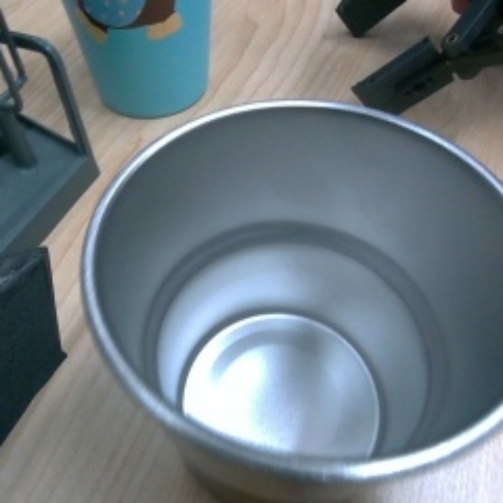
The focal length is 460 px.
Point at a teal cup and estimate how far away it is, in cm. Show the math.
Position in the image: (141, 51)
Edge pixels: (86, 59), (208, 59)
Size in pixels = 208 − 86 = 122 px
Real size ≈ 5.8 cm
Depth = focal length × real size ÷ size in pixels = 460 × 5.8 ÷ 122 = 21.9 cm
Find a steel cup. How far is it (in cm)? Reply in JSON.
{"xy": [317, 283], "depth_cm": 13.0}
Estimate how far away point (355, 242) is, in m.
0.13
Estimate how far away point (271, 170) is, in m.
0.12
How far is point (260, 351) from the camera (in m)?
0.14
